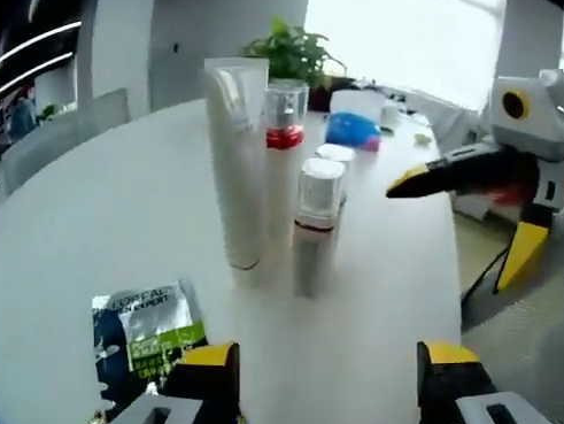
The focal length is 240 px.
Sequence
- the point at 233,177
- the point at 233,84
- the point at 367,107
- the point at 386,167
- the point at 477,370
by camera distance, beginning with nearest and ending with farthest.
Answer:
1. the point at 477,370
2. the point at 233,84
3. the point at 233,177
4. the point at 386,167
5. the point at 367,107

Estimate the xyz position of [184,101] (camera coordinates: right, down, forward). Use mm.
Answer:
(-1245, -1376, 2633)

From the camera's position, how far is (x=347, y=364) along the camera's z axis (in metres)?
0.157

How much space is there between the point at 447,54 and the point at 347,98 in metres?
1.772

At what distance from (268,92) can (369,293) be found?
0.199 m

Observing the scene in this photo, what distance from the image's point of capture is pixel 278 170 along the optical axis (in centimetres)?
19.6

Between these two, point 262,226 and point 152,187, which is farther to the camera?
point 152,187

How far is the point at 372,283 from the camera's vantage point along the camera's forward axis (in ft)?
0.741

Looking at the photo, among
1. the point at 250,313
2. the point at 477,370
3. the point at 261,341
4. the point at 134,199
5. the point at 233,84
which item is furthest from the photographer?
the point at 134,199

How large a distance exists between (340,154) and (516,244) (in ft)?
0.441

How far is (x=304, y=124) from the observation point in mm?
711

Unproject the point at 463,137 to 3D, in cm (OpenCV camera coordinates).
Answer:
(149.5, -70.0, 158.2)

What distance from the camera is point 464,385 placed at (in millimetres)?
48

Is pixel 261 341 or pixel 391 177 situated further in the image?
pixel 391 177

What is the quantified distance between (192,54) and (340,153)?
300.7cm

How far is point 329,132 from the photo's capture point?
1.830 feet

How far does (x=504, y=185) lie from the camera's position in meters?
0.148

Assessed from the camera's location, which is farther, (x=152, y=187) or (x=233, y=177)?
(x=152, y=187)

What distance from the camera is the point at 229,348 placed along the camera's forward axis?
9.4 cm

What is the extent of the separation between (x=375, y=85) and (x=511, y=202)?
1.456 metres

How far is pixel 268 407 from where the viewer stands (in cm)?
13.0

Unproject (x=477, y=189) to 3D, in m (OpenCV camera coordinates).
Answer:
(0.173, -0.027, 0.167)

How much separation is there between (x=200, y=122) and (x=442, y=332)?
800 mm
